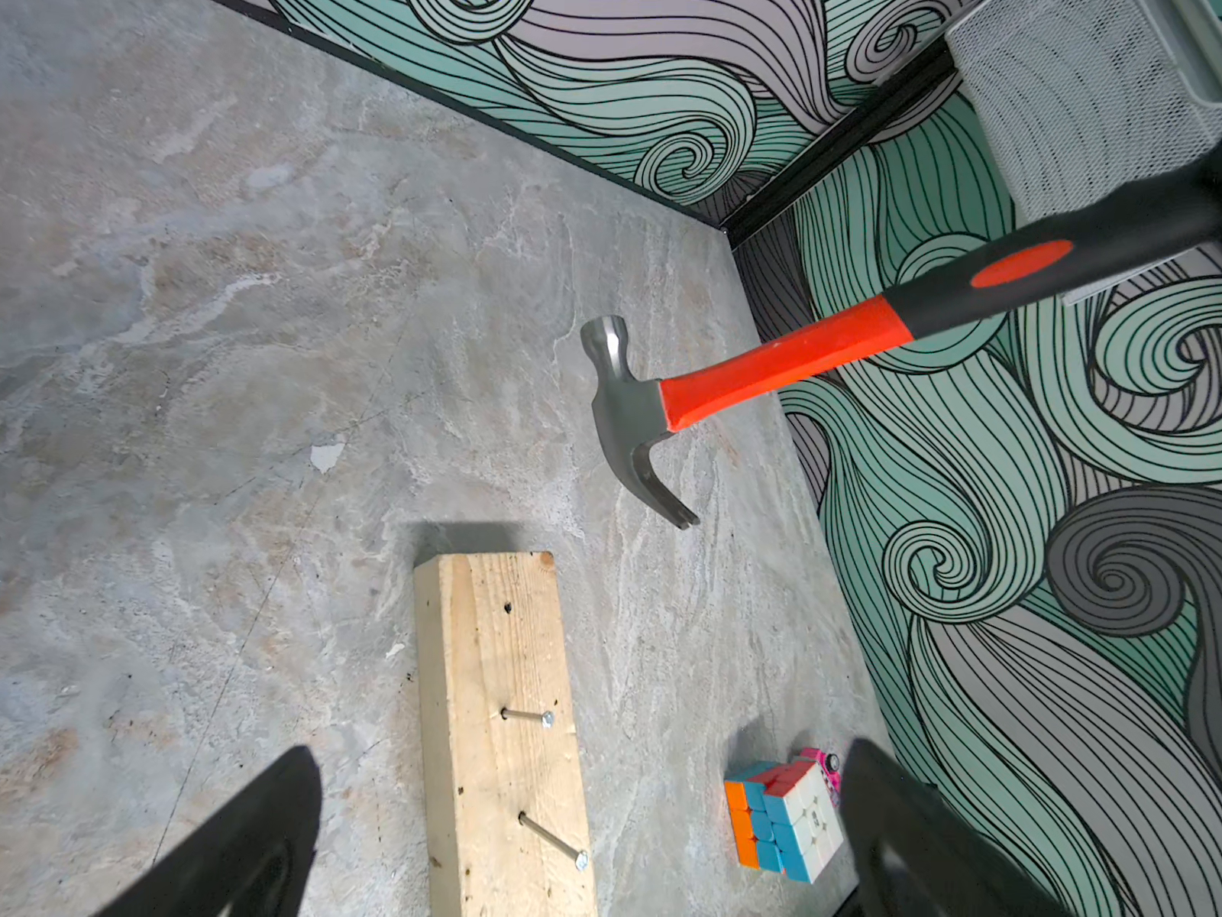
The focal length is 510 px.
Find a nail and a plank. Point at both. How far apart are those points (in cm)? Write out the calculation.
Nail: at (576, 854), depth ≈ 25.8 cm
Plank: at (489, 622), depth ≈ 28.6 cm
Gap in the image plane ≈ 11.2 cm
Depth gap = 28.6 − 25.8 = 2.8 cm
Straight-line distance = √(gap in the image plane² + depth gap²) = √(11.2² + 2.8²) = 11.5 cm
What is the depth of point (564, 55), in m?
0.49
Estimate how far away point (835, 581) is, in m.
0.60
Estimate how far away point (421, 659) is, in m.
0.29
